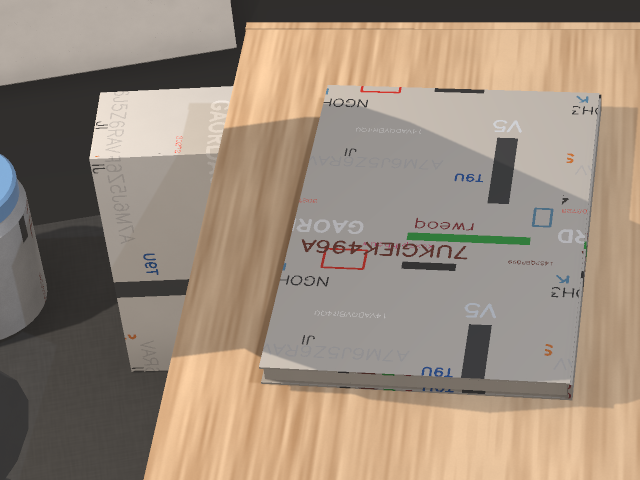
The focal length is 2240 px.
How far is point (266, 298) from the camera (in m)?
1.048
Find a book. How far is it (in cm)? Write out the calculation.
Location: (439, 244)
Edges: (292, 231), (587, 247)
Size in the image = √((587 − 292)² + (247 − 231)²) = 295 px
True size ≈ 14.0 cm
Depth = focal length × true size ÷ size in the image = 2240 × 14.0 ÷ 295 = 106.3 cm
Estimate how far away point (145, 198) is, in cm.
127.6
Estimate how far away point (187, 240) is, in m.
1.297
